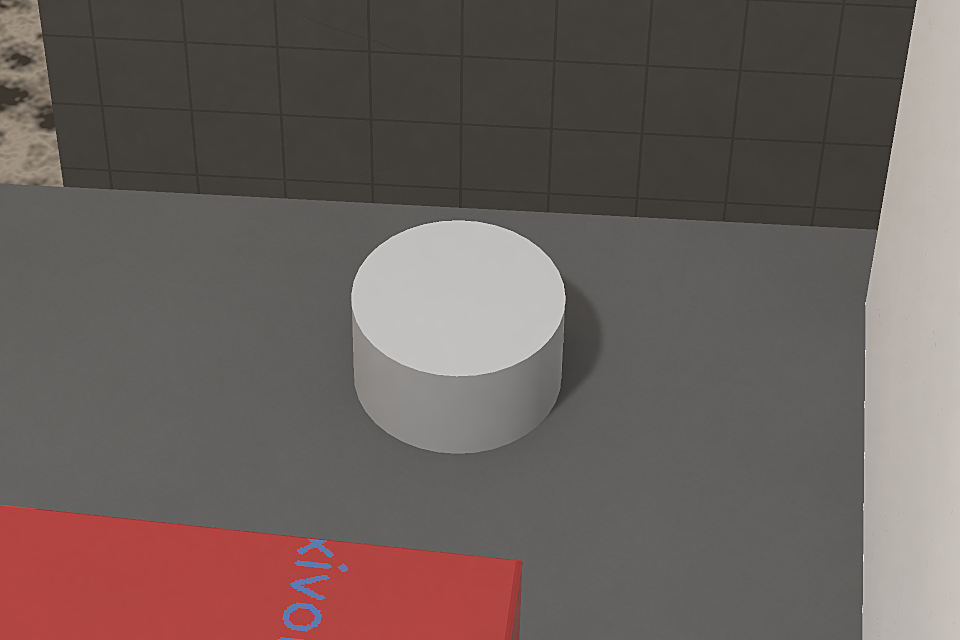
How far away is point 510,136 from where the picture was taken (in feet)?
3.278

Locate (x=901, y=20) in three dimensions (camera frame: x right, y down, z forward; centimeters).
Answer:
(14.6, -10.4, 94.7)

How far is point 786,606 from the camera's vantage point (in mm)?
469

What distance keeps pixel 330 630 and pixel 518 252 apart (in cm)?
14.9

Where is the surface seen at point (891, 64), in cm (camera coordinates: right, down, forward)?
(14.5, -9.0, 96.2)

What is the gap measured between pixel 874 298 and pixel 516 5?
1.543 ft

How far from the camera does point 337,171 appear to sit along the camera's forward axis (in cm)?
101.8

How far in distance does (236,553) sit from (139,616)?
0.053 feet

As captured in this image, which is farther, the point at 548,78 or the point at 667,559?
the point at 548,78

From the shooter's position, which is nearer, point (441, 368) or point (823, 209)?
point (441, 368)

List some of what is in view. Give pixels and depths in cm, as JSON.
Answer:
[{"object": "cylinder", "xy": [458, 336], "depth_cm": 48.2}]

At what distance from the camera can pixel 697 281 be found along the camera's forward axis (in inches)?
20.52

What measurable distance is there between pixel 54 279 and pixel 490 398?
0.094 metres

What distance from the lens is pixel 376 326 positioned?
48.4cm

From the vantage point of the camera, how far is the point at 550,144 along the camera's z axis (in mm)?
1001

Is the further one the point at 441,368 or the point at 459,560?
the point at 441,368

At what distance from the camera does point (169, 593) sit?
363 millimetres

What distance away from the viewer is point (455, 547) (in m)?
0.477
